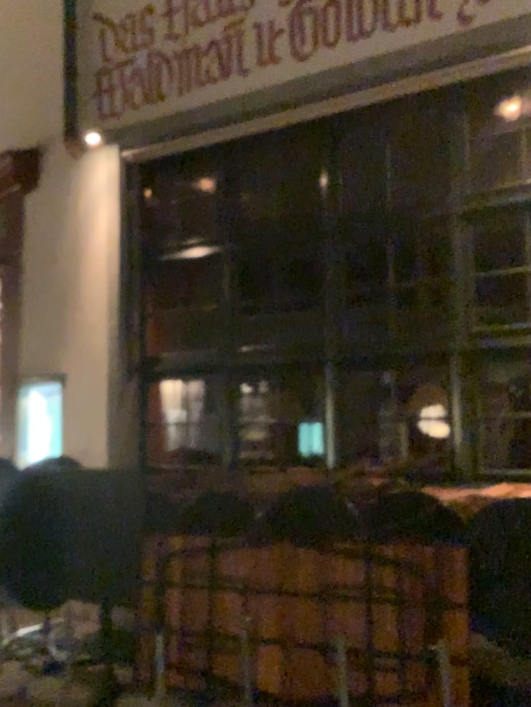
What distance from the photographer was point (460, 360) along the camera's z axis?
4.95 meters

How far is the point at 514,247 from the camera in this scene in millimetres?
4833

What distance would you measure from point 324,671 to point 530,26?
355cm

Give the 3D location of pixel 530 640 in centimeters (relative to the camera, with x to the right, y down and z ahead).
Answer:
(115, 125, 376)

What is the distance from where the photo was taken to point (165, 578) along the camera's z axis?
178 inches

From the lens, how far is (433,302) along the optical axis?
5.04 metres

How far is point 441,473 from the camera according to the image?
4.83 meters

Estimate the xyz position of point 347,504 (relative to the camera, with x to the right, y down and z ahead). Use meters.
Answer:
(0.41, 0.75, 4.24)

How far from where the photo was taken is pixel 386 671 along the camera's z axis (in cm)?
389

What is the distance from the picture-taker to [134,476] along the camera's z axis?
16.0ft

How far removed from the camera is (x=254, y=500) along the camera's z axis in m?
4.68

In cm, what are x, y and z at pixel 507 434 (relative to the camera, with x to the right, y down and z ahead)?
(135, 45, 478)

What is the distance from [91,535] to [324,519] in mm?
1545

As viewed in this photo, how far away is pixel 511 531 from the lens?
3815 millimetres
